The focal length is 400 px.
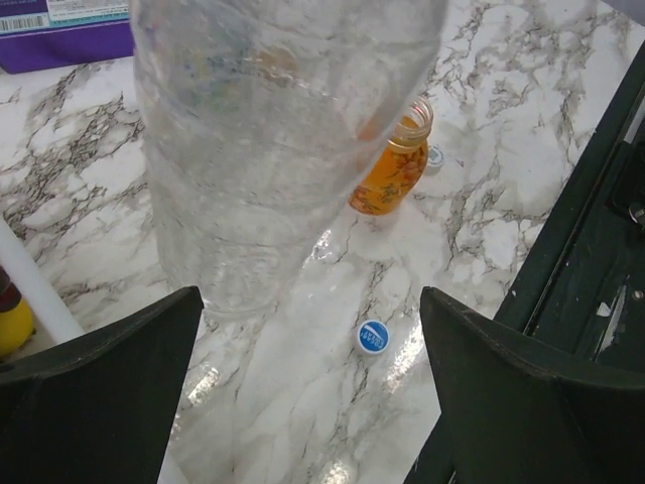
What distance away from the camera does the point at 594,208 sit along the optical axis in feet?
1.43

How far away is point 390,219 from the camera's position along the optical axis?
38.8 cm

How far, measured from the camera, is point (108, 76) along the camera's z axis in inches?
15.57

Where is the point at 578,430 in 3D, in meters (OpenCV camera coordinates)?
(0.040, 0.029, 0.062)

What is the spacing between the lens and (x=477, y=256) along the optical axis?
388mm

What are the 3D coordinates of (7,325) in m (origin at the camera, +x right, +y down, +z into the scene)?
(-0.205, 0.051, 0.252)

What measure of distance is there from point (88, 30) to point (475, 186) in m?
0.41

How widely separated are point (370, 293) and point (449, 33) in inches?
14.49

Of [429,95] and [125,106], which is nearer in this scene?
[125,106]

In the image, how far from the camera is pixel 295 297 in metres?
0.34

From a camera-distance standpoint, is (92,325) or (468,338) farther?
(92,325)

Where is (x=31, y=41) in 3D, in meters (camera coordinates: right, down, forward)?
(-0.269, -0.188, 0.359)

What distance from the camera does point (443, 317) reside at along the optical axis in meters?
0.12

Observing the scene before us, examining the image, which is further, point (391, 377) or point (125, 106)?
point (125, 106)

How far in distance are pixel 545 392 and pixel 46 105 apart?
0.46 meters

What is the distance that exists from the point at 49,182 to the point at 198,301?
0.29 m

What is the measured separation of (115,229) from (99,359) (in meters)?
0.29

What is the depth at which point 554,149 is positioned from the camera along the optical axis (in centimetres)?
45.7

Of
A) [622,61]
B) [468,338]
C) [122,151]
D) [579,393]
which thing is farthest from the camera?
[622,61]

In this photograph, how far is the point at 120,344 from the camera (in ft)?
0.30

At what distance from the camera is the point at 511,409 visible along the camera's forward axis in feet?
0.27

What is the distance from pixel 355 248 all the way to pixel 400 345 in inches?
3.77

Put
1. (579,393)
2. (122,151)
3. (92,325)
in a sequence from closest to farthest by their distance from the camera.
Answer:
(579,393), (92,325), (122,151)
